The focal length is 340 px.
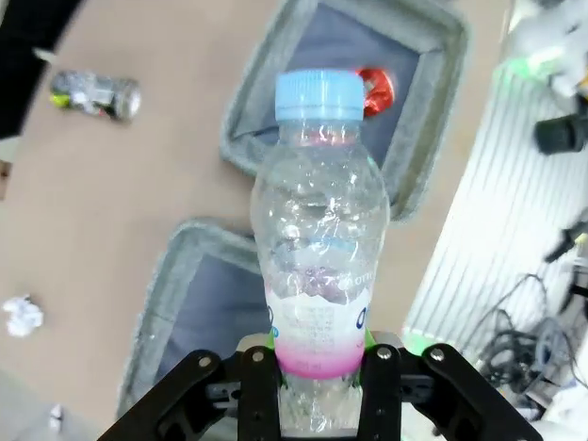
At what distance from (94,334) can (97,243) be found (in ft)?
0.420

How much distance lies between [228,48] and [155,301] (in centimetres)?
31.8

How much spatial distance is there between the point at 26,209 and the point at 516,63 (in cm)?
94.2

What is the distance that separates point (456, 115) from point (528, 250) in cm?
39.6

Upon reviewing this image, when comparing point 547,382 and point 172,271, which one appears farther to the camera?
point 547,382

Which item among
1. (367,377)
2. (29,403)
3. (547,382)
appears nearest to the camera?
(367,377)

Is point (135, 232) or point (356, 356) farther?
point (135, 232)

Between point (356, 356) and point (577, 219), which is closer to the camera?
point (356, 356)

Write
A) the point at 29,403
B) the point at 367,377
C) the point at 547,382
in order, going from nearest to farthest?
the point at 367,377 → the point at 29,403 → the point at 547,382

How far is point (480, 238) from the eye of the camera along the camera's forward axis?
23.63 inches

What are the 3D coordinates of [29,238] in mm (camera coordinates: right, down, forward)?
(-363, 23, 368)

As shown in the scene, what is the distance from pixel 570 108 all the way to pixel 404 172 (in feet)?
2.025

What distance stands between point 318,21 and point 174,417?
0.444 meters

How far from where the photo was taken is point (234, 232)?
403 millimetres

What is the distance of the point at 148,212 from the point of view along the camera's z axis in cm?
38.9

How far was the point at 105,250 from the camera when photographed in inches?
15.16

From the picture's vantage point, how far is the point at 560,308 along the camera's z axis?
0.640 metres

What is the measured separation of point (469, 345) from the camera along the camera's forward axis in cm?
59.9

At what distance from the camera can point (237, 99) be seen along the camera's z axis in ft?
1.047

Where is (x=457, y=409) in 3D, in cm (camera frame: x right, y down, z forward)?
(5.1, 5.9, 8.7)

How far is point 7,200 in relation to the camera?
358 mm

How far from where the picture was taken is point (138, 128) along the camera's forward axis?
379mm

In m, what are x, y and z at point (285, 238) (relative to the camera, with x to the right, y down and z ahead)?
(-0.002, 0.005, 0.096)
